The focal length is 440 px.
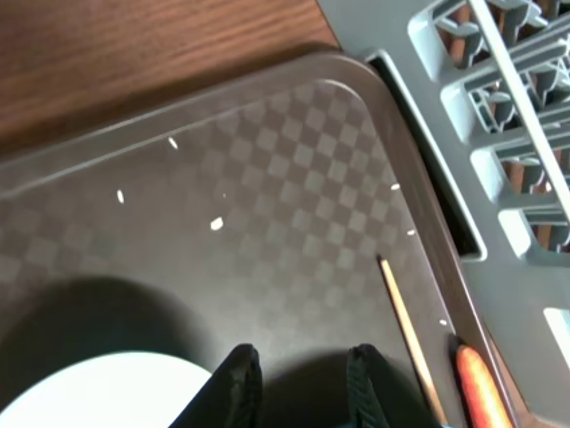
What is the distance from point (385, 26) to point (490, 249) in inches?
5.95

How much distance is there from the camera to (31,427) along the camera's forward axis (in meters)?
0.18

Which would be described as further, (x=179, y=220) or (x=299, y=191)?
(x=299, y=191)

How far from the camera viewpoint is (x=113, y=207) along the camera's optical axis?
9.17 inches

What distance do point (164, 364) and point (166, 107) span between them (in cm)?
13.2

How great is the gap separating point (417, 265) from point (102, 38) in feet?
0.77

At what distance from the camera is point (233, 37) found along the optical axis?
259 millimetres

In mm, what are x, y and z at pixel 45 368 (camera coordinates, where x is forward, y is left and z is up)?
(220, 118, -76)

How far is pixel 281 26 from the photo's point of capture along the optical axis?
0.27m

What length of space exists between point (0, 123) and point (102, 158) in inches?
1.92

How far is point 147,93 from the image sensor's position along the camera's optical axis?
243 mm

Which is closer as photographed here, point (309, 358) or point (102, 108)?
point (102, 108)

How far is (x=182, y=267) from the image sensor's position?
0.799 ft

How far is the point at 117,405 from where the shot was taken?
208mm

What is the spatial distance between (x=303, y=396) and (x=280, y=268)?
8.0 centimetres

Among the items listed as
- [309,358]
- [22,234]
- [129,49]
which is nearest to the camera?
[22,234]

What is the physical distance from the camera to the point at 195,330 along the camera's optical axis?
9.66 inches

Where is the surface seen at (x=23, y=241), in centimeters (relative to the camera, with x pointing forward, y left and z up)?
(21.9, 12.8, -1.4)

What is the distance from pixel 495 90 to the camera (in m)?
0.31

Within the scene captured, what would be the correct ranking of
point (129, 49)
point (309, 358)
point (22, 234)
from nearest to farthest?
1. point (22, 234)
2. point (129, 49)
3. point (309, 358)

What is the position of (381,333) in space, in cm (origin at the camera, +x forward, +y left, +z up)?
(28.5, -6.3, -7.8)
